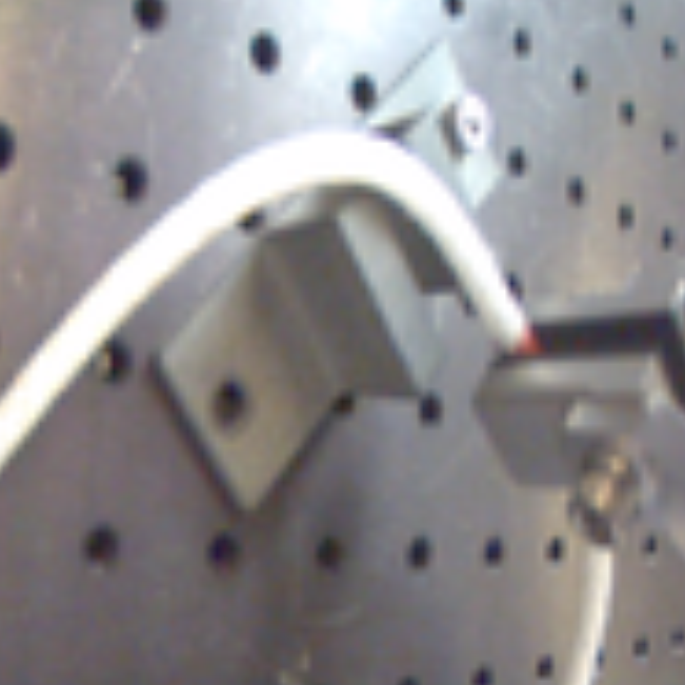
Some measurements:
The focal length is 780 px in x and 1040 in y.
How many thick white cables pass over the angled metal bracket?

One

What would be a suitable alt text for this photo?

White cabling and a grey metal bracket on a perforated metal surface.

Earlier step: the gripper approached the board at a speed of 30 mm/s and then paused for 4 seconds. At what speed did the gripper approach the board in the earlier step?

30 mm/s

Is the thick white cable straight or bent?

Bent into an arch

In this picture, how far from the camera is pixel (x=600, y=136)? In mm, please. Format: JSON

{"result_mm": 218}

